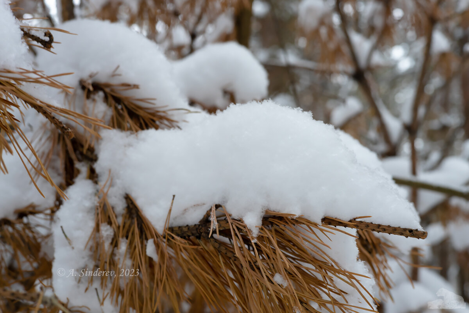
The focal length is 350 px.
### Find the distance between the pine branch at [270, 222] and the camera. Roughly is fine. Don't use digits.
two hundred five millimetres

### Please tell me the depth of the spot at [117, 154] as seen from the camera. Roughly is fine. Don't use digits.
two hundred fifty-nine millimetres

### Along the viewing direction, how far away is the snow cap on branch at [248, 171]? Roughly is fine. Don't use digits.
two hundred five millimetres

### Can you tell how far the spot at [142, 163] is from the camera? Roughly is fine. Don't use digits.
two hundred forty-seven millimetres

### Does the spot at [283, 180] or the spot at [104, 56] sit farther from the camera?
the spot at [104, 56]

